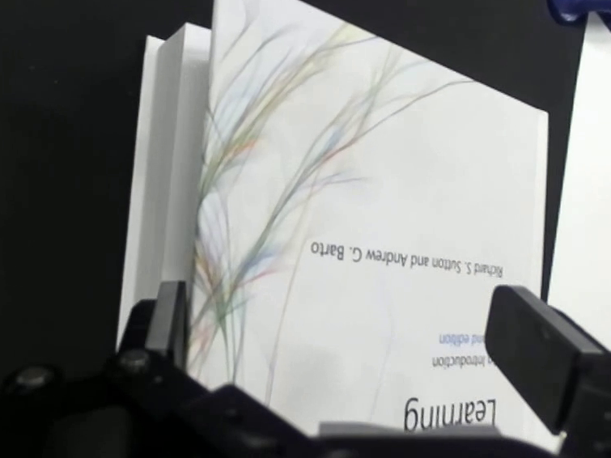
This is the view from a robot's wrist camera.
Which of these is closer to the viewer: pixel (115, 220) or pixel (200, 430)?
Pixel (200, 430).
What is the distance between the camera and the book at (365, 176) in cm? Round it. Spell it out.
Twenty-one centimetres.
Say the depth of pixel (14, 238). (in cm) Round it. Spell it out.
Eighteen centimetres.
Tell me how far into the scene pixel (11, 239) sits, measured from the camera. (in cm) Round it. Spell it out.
Eighteen centimetres.
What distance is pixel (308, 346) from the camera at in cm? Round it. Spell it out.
Twenty centimetres.
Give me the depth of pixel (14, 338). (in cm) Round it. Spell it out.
Eighteen centimetres.
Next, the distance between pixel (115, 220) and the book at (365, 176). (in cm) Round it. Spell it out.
Ten centimetres.
